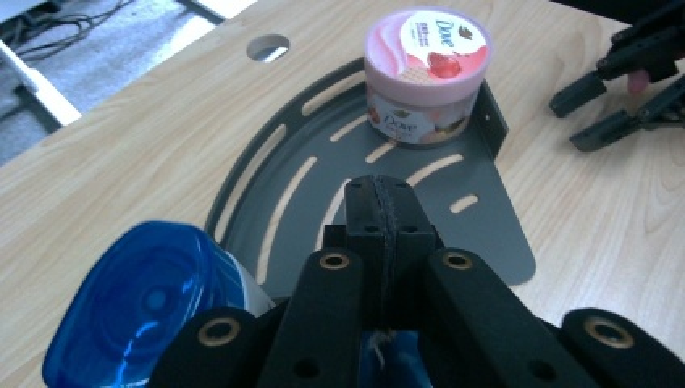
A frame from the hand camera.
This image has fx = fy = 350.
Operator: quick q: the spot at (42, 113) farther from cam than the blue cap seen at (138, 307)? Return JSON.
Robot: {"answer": true}
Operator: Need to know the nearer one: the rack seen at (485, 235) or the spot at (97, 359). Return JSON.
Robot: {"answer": "spot at (97, 359)"}
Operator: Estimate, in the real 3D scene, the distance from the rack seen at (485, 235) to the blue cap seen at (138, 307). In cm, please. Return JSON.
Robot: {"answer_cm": 23}
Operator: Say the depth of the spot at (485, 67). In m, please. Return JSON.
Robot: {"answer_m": 0.25}
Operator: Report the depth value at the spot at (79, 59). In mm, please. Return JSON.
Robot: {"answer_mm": 1460}
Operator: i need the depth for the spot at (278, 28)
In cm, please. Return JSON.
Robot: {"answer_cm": 41}
